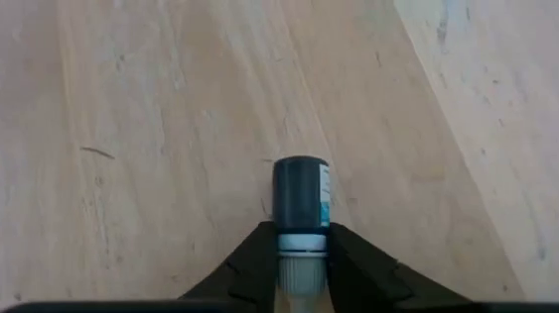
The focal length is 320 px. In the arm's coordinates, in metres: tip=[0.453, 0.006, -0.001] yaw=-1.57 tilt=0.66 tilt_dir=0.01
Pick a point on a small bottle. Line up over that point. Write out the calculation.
Small bottle: pixel (300, 214)
Where the gripper would land: (298, 234)
Offset right in the picture ≈ -0.001 m
Offset up in the picture ≈ 0.004 m
Picture right, in the arm's axes = (cos(yaw), sin(yaw)) = (cos(-1.57), sin(-1.57)) = (0.001, -1.000)
Picture up, in the arm's axes = (-sin(yaw), cos(yaw)) = (1.000, 0.001)
Move = offset right · picture right + offset up · picture up = -0.001 · (0.001, -1.000) + 0.004 · (1.000, 0.001) = (0.004, 0.001) m
New position = tip + move = (0.453, 0.006) + (0.004, 0.001) = (0.457, 0.007) m
Length of the move = √(0.004² + 0.001²) = 0.004 m
Lined up to begin with (within 0.02 m)? 0.004 < 0.02, so yes
